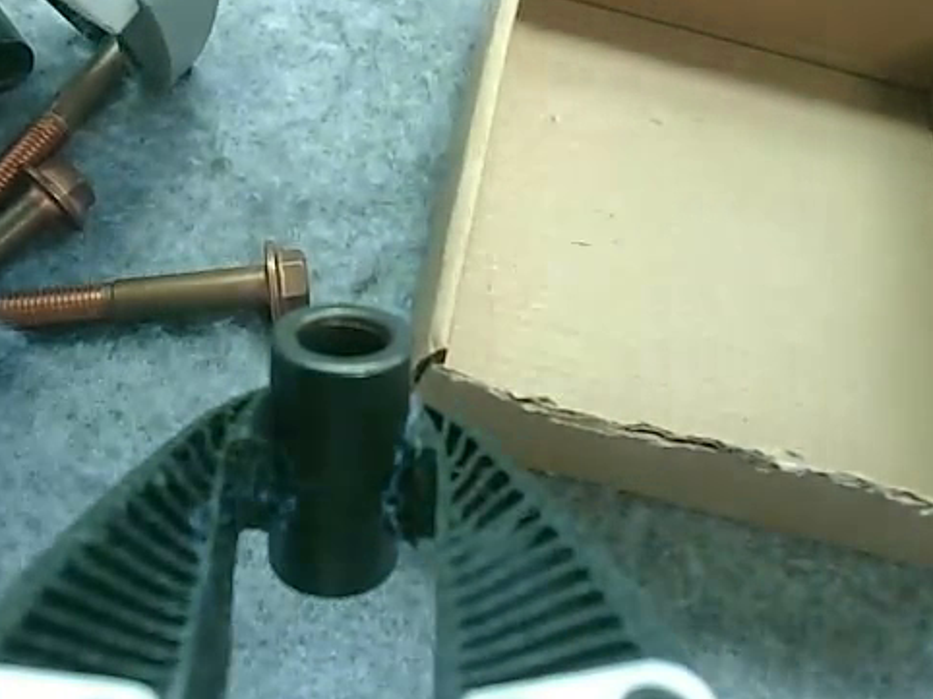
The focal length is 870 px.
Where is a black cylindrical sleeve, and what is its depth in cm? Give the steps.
Location: (337, 436)
Endpoints: (340, 306), (340, 595)
Apparent span = 595 - 306 = 289 px
True span ≈ 3.9 cm
Distance = focal length · true span / apparent span = 870 · 3.9 / 289 = 11.7 cm
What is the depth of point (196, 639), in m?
0.083
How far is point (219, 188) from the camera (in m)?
0.229
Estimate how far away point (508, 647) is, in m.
0.082
